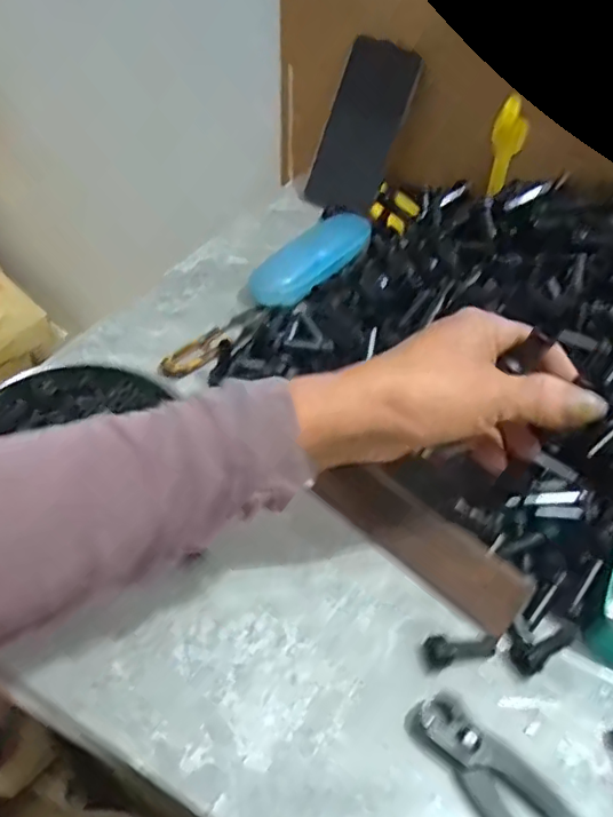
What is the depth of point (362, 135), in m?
0.653
